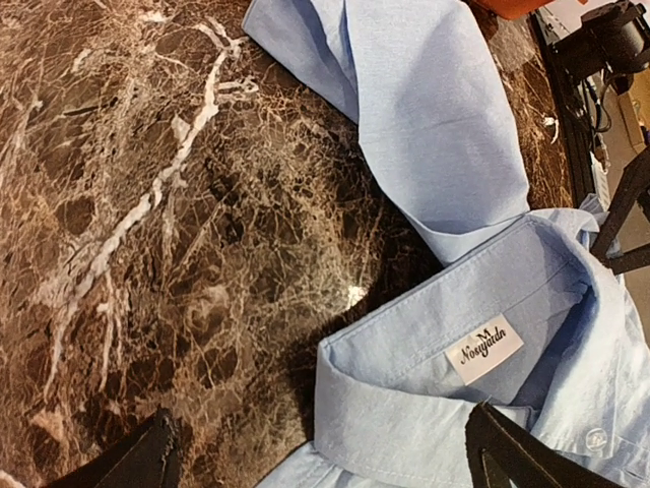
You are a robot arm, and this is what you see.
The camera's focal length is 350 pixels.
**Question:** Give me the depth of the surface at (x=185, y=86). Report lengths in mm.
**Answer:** 146 mm

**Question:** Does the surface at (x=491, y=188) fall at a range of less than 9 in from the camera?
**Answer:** yes

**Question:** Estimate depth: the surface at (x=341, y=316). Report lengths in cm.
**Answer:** 15.7 cm

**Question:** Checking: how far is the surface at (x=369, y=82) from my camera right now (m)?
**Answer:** 0.151 m

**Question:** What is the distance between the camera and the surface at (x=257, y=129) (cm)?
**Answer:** 15.8 cm

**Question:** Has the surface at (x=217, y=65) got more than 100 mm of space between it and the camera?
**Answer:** yes

